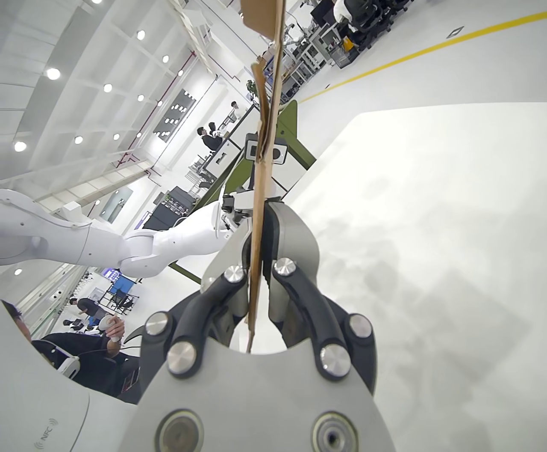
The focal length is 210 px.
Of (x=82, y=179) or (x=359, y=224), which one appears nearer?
(x=359, y=224)

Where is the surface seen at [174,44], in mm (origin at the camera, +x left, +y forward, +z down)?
(2210, 4993, -4606)

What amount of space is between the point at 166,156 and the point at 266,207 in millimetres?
6614

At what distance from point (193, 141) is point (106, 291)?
4.301 m

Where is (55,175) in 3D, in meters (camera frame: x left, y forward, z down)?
(4.615, 4.446, -1.089)

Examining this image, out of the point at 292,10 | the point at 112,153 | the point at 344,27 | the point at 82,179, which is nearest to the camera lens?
the point at 344,27

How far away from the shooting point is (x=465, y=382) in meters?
0.148

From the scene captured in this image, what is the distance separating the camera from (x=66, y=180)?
4.791 metres

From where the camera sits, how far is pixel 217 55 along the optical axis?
559.6 cm

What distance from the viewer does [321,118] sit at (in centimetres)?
309.5

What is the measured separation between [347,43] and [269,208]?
488.4cm

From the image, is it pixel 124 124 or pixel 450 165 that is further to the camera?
pixel 124 124

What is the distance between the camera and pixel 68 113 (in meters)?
3.776

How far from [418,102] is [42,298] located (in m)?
6.320

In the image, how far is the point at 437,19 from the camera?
1945mm

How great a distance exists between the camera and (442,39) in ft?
5.486

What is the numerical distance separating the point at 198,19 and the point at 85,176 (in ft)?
15.411

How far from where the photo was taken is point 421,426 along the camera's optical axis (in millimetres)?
155

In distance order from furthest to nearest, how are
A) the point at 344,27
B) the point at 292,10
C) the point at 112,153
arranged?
the point at 112,153, the point at 292,10, the point at 344,27

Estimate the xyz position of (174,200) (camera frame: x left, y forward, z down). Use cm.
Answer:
(208.4, 491.2, -53.6)

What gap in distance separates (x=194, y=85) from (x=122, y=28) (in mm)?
2482

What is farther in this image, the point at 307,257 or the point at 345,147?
the point at 345,147

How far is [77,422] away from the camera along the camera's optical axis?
26.8 cm
